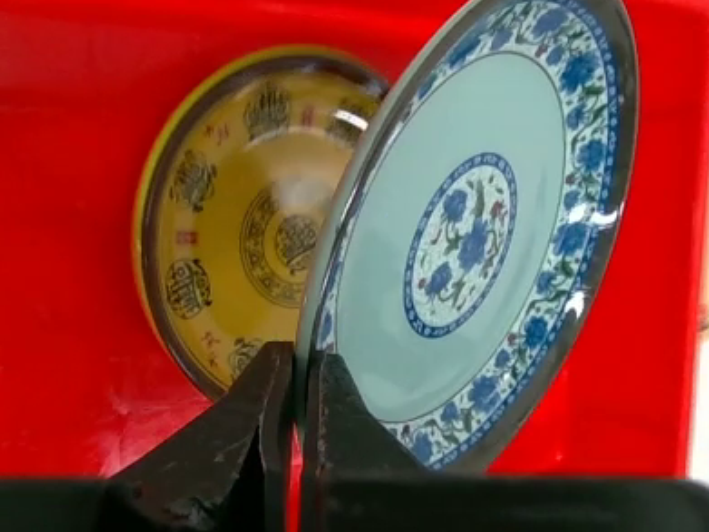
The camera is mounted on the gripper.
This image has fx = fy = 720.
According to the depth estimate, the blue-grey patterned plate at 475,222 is 20 centimetres from the camera.
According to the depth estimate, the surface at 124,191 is 27 centimetres from the camera.
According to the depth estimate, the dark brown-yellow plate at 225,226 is 27 centimetres from the camera.
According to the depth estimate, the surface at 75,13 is 25 centimetres from the camera.
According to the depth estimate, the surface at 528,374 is 24 centimetres from the camera.
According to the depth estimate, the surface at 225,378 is 27 centimetres from the camera.
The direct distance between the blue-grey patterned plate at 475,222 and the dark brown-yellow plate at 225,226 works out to 11 centimetres.
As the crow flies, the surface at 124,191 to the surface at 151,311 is 5 centimetres.
